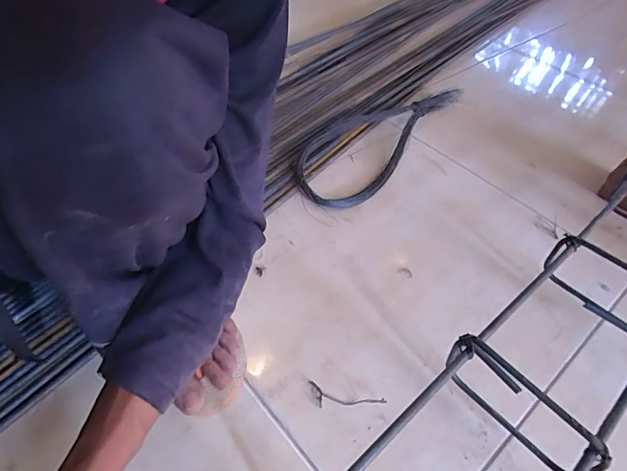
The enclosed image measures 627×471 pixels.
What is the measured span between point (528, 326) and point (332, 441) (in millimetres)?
282

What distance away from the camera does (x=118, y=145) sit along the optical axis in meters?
0.16

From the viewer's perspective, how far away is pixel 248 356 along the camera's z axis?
1.569ft

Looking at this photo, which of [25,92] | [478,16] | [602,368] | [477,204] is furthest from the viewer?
[478,16]

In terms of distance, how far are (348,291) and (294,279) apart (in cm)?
6.9

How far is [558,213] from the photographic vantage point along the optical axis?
64.6 cm

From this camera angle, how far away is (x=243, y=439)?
421 millimetres

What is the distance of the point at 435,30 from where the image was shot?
1.03m

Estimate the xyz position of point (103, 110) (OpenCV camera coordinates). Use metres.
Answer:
(-0.070, -0.041, 0.147)

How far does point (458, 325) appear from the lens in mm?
515

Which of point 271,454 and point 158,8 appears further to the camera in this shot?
point 271,454

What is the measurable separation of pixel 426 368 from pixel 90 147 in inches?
16.64

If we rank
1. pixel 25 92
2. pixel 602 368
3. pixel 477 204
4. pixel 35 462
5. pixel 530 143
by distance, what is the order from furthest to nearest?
pixel 530 143 > pixel 477 204 > pixel 602 368 > pixel 35 462 > pixel 25 92

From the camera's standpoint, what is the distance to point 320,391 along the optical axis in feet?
1.50

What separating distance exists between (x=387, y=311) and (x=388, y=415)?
122 millimetres

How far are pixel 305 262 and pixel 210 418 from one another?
0.723 ft

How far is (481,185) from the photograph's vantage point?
27.06 inches

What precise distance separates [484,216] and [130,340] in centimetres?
51.4

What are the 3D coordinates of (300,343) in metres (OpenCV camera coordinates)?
(-0.014, 0.120, 0.497)

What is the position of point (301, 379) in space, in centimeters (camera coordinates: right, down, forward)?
(-1.2, 15.1, 46.5)

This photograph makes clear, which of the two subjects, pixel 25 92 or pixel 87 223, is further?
pixel 87 223

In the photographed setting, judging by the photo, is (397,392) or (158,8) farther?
(397,392)

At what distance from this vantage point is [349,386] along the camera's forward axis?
46.4 cm
